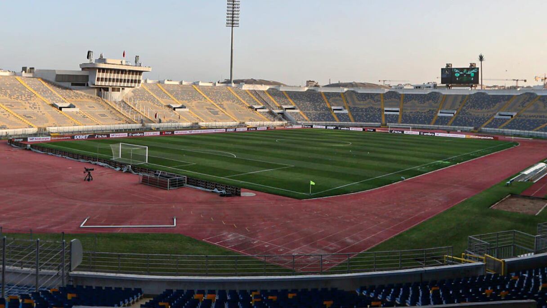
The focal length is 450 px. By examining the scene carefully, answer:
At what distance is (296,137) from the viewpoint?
7675cm

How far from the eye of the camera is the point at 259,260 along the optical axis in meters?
19.8

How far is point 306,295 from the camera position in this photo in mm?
13336

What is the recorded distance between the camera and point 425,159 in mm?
51938

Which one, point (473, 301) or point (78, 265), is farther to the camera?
point (78, 265)

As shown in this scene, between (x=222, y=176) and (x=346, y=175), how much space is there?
11.0m

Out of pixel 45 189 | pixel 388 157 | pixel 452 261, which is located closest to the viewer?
pixel 452 261

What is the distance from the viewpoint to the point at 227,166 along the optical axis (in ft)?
147

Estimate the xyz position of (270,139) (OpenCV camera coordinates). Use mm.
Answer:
(-531, -2232, 71500)

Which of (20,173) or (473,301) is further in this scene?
(20,173)

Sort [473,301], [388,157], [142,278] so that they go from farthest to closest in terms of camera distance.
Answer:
[388,157], [142,278], [473,301]

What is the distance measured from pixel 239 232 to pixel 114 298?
1098cm

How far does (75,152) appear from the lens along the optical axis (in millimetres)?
51562

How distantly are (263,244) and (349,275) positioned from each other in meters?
6.69

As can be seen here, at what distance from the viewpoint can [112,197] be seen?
31.2 m

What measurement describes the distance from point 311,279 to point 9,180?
29.7 m

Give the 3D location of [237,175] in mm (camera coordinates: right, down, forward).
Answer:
(-3176, 1913, 39812)

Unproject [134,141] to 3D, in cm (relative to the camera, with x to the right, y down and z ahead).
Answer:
(-1999, -178, 6519)

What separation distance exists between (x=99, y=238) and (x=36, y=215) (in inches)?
257

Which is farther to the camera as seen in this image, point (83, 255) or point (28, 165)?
point (28, 165)

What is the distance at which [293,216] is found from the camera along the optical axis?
27.3m

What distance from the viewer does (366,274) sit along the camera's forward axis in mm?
16391

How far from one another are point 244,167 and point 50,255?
27.1m
